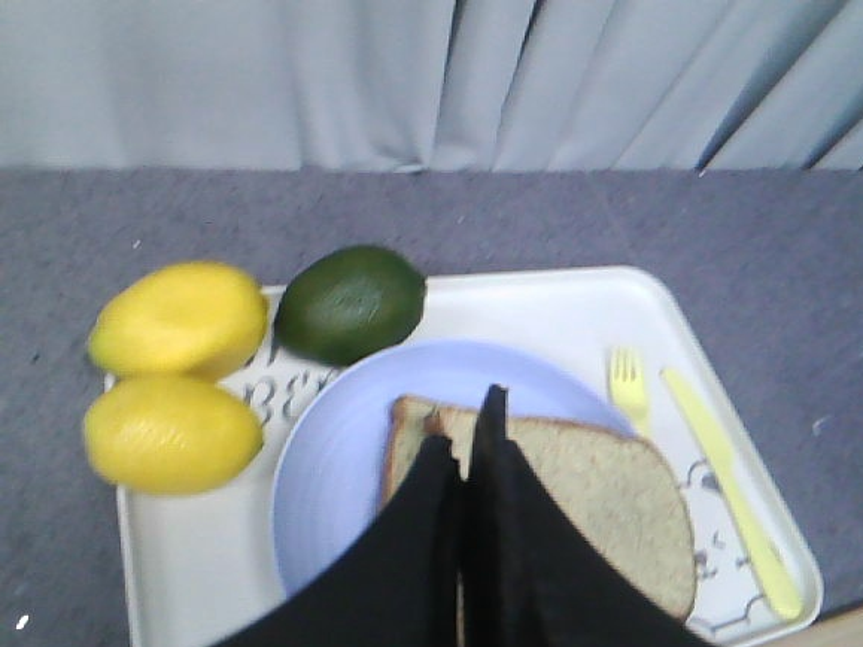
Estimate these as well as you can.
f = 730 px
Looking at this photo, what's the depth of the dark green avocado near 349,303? ~38.9 centimetres
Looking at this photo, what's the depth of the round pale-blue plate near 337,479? ~39.6 centimetres
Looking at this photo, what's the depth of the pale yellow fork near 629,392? ~48.7 centimetres
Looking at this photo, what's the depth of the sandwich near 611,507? ~37.2 centimetres
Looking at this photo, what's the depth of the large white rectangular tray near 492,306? ~49.4 centimetres
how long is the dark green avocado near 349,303 ~8.8 centimetres
